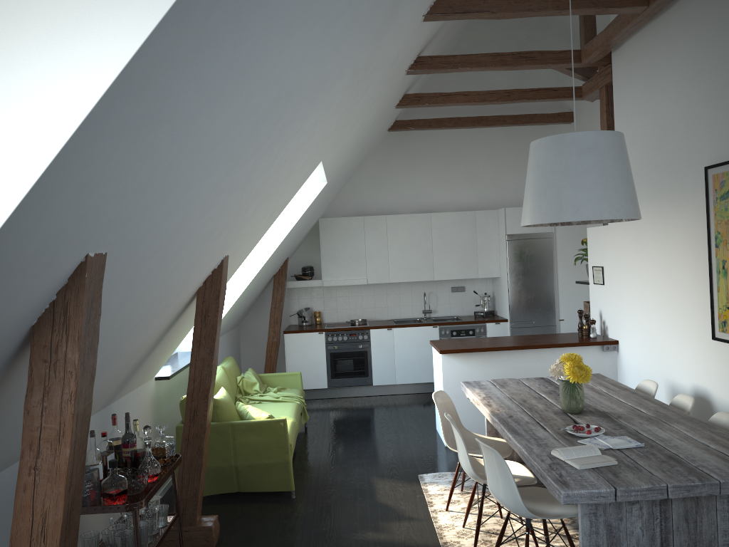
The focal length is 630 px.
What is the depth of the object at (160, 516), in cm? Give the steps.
Edges: (159, 504), (159, 528)
True size ≈ 13.3 cm
Size in the image = 528 − 504 = 24 px
Distance from the camera = focal length × true size ÷ size in the image = 630 × 13.3 ÷ 24 = 349.1 cm
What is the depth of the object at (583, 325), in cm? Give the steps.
Edges: (583, 310), (583, 338)
True size ≈ 27.9 cm
Size in the image = 338 − 310 = 28 px
Distance from the camera = focal length × true size ÷ size in the image = 630 × 27.9 ÷ 28 = 627.8 cm
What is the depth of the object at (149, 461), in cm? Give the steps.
Edges: (150, 426), (143, 477)
True size ≈ 26.7 cm
Size in the image = √((150 − 143)² + (477 − 426)²) = 51 px
Distance from the camera = focal length × true size ÷ size in the image = 630 × 26.7 ÷ 51 = 329.8 cm
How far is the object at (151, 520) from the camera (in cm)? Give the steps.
Edges: (148, 507), (150, 535)
True size ≈ 15.1 cm
Size in the image = √((150 − 148)² + (535 − 507)²) = 28 px
Distance from the camera = focal length × true size ÷ size in the image = 630 × 15.1 ÷ 28 = 339.8 cm
